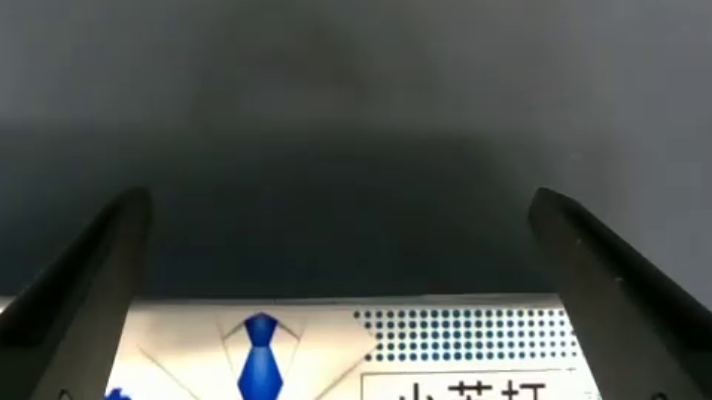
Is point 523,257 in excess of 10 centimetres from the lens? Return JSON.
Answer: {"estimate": true}
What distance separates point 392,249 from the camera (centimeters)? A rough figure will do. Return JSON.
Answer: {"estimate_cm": 16}
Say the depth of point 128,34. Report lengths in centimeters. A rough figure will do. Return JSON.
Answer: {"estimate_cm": 15}
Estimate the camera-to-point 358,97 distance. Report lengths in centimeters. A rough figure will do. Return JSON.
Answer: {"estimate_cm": 17}
